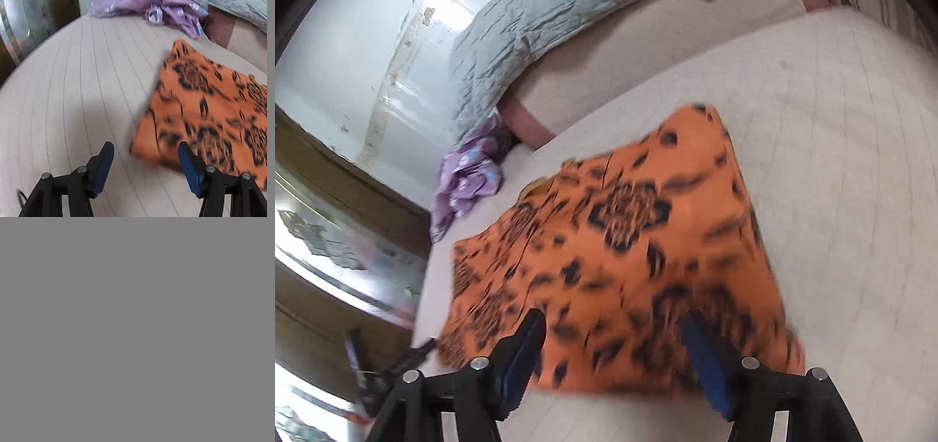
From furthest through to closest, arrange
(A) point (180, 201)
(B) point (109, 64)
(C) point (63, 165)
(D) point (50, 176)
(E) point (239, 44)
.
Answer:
(E) point (239, 44)
(B) point (109, 64)
(C) point (63, 165)
(A) point (180, 201)
(D) point (50, 176)

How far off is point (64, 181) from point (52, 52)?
44.0 cm

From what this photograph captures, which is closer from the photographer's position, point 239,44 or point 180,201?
point 180,201

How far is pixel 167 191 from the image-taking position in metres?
0.154

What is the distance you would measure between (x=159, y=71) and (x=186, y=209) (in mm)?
279

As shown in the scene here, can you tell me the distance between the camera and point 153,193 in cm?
15.4

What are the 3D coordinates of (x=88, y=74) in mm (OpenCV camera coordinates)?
(-103, -77, 278)

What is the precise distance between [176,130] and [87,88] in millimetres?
193

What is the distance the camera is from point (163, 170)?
0.563 ft

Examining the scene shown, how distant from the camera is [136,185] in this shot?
16.1cm

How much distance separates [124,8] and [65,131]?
452 mm

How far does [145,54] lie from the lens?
31.9cm

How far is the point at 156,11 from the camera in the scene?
1.116 feet

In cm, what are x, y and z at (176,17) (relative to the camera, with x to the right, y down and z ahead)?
(13.6, -30.3, 33.2)

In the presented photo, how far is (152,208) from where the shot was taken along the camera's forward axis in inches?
5.54

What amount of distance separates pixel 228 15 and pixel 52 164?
677 mm

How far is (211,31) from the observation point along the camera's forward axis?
38.6cm

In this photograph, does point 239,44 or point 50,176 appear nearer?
point 50,176

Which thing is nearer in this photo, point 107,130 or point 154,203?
point 154,203

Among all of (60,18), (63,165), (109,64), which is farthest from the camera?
(60,18)

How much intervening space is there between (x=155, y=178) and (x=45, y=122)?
0.726ft

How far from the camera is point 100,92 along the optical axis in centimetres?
24.9

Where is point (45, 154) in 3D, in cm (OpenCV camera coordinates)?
(-15.5, 7.8, 17.6)
